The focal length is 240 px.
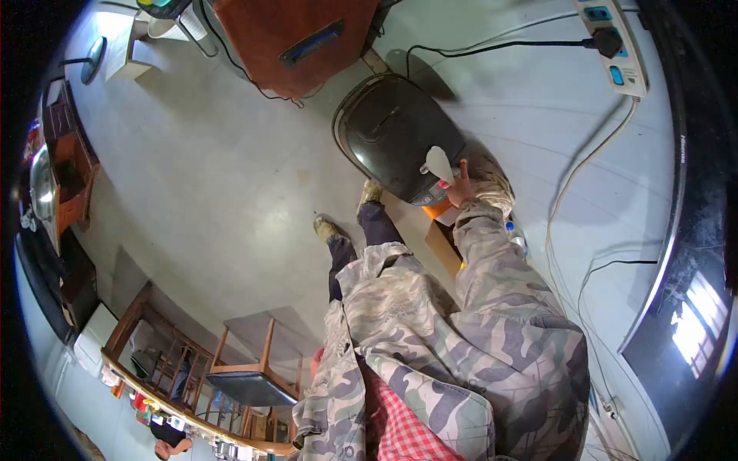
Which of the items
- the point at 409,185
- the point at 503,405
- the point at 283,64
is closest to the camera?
the point at 503,405

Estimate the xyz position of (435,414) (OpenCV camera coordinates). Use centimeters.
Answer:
(4.7, 14.9, 15.2)

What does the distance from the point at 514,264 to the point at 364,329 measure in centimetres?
24.9

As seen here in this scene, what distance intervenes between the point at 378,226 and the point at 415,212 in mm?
403

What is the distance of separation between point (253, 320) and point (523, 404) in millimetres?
1709

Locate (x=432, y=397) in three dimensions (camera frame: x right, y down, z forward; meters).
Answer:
(0.045, 0.139, 0.166)

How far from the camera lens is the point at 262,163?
94.2 centimetres

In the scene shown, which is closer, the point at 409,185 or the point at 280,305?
the point at 409,185

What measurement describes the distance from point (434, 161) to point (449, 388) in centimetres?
50.6

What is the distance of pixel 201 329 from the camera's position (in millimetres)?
1222

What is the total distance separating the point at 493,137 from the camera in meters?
0.568

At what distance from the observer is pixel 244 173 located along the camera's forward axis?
0.921 metres

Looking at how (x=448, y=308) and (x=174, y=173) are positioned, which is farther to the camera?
(x=174, y=173)

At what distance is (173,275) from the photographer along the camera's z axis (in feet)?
3.656

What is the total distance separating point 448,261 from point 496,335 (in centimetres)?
68.2

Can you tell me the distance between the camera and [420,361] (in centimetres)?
24.8

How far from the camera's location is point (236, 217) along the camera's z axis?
96.1cm

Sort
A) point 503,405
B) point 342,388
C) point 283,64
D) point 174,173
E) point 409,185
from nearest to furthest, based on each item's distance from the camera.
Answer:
1. point 503,405
2. point 342,388
3. point 283,64
4. point 409,185
5. point 174,173

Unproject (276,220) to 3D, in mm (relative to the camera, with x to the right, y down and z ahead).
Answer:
(-483, -71, 1047)

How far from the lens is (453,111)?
0.664m

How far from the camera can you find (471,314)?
10.52 inches

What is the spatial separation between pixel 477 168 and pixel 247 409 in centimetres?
192.4
